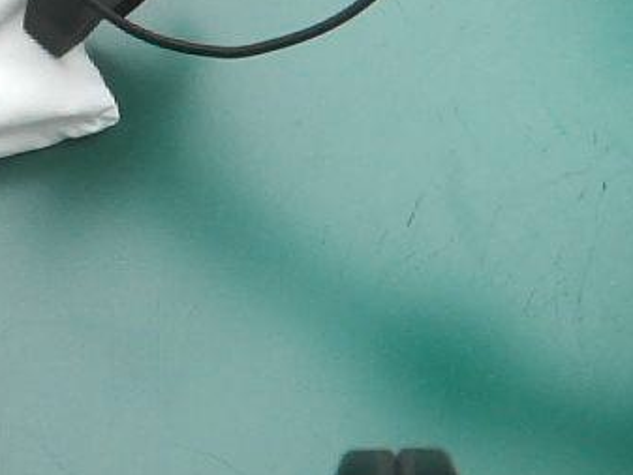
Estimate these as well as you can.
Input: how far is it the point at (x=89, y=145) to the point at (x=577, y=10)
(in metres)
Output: 0.328 m
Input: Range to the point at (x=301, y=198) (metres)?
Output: 0.490 m
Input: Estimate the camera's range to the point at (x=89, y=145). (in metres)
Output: 0.468 m
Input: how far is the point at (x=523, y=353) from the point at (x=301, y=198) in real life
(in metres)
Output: 0.145 m
